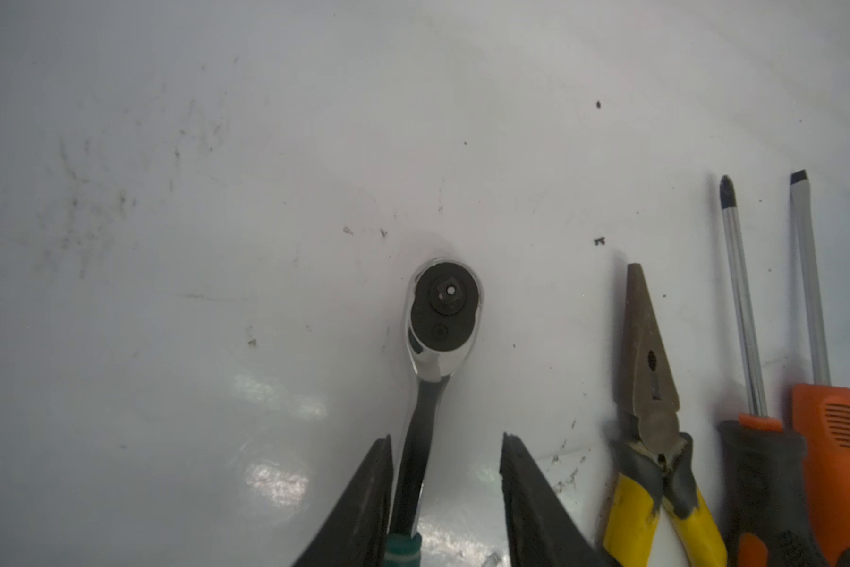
Input: If the loose ratchet at <444, 304> is pushed straight away from the black screwdriver at <740, 304>, which way does the loose ratchet at <444, 304> slide in the image, right or left? Return JSON.
Output: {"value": "left"}
Input: To get closer to the black screwdriver at <740, 304>, which way should the gripper slide sideways in the camera's view, left or right? Return JSON.
Output: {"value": "right"}
